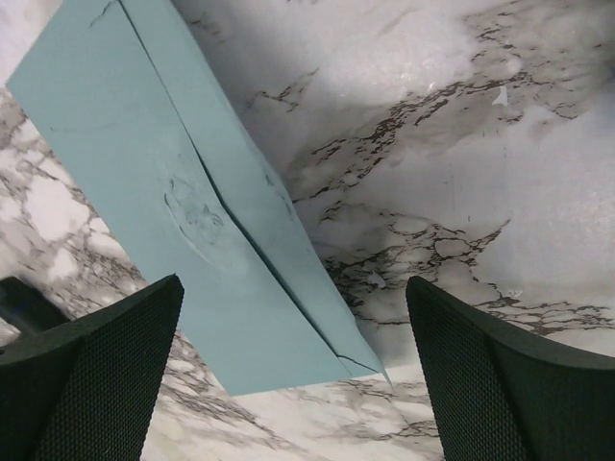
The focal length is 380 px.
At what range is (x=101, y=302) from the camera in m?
0.25

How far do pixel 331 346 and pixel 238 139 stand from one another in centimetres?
10.9

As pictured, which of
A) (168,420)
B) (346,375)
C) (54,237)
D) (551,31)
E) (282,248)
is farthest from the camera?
(168,420)

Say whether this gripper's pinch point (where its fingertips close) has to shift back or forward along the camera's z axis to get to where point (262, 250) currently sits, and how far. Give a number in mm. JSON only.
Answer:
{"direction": "forward", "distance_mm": 26}

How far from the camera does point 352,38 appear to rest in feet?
0.43

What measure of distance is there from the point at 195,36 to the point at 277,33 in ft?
0.12

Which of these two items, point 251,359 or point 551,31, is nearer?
point 551,31

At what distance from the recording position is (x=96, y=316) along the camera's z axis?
0.331 ft

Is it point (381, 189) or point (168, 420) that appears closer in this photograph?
point (381, 189)

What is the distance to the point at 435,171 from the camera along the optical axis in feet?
0.46

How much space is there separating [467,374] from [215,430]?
0.768 feet

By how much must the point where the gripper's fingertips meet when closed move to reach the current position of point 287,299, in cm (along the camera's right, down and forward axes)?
(-0.4, 1.2, 3.4)

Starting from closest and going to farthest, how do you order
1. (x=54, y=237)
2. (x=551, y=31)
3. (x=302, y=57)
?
1. (x=551, y=31)
2. (x=302, y=57)
3. (x=54, y=237)

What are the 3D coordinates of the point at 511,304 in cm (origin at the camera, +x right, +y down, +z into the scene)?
(8.1, 2.8, 15.0)

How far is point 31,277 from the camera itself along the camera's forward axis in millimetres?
273

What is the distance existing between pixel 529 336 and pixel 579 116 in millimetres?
76

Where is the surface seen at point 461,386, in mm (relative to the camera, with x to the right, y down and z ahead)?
(39, 39, 97)

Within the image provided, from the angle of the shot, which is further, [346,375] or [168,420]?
[168,420]

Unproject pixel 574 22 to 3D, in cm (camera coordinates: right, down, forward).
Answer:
(7.6, -6.1, 10.7)

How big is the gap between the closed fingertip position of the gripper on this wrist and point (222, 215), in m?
0.05

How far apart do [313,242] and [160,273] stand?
3.73 inches

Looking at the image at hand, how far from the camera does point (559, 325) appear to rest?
0.15 meters

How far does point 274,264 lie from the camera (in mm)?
177

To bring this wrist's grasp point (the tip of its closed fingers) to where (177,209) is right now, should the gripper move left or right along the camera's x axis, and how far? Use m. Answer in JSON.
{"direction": "left", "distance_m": 0.058}

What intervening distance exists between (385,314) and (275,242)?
61mm

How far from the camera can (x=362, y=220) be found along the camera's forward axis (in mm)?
158

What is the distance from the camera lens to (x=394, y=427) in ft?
0.67
